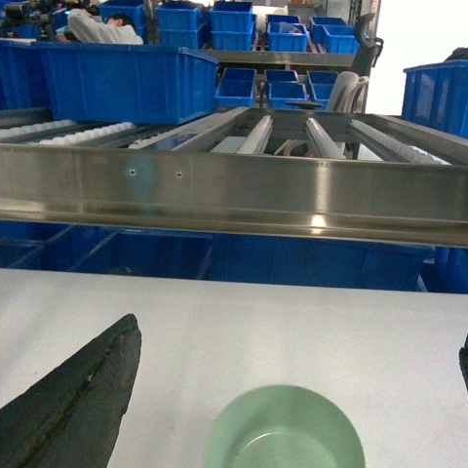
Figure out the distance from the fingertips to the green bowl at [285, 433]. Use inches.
11.8 in

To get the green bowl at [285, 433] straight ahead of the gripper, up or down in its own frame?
down

